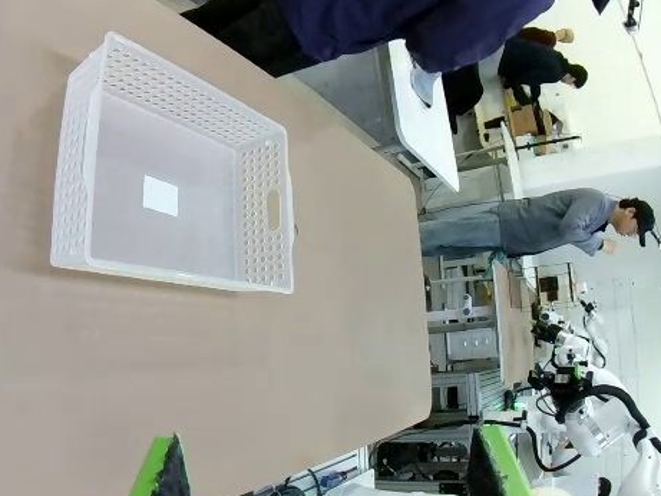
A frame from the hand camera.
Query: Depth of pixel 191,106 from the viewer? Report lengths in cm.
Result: The camera is 55.0 centimetres from pixel 191,106.
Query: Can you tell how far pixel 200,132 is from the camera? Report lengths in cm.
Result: About 60.8 centimetres.
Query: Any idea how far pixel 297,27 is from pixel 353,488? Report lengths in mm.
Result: About 967 millimetres, straight-line.
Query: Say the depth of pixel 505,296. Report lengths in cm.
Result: The camera is 249.3 centimetres from pixel 505,296.
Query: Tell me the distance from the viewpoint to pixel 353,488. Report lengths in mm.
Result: Close to 1028 millimetres.
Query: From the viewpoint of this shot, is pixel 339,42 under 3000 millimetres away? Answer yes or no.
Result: Yes.
